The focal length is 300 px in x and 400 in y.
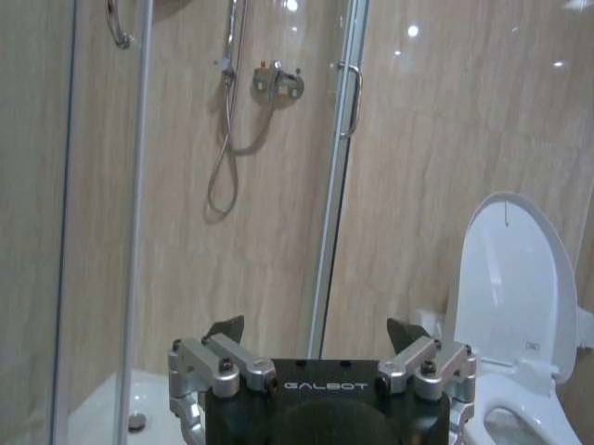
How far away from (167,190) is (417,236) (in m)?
1.037

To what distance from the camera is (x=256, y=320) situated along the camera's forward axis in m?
1.268

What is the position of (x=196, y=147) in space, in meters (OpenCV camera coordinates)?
(-0.432, -0.229, 1.217)

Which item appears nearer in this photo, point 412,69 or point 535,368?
point 535,368

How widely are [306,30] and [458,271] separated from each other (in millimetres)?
878

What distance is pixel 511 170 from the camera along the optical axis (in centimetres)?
126.6

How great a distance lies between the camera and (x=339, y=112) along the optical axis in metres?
0.845

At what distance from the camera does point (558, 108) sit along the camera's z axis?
49.42 inches

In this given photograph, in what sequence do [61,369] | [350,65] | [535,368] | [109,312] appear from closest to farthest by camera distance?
[61,369], [350,65], [535,368], [109,312]

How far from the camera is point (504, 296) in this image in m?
1.015

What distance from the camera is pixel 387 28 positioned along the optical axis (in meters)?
1.212

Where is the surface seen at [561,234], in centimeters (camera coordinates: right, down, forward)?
(108.5, 3.4, 127.8)

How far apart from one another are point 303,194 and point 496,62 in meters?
0.876

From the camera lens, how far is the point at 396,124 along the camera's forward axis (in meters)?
1.240

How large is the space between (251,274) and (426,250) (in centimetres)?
73.4

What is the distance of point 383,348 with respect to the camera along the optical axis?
1292mm

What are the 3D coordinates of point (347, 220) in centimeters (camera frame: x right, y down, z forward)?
(18.1, -1.1, 125.5)

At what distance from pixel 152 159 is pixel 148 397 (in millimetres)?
715

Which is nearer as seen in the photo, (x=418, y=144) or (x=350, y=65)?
(x=350, y=65)

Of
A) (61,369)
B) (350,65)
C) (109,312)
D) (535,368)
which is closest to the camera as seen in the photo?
(61,369)

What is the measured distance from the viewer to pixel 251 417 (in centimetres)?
13.1

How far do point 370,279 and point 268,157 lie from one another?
0.570 meters

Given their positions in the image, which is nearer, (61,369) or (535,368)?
(61,369)
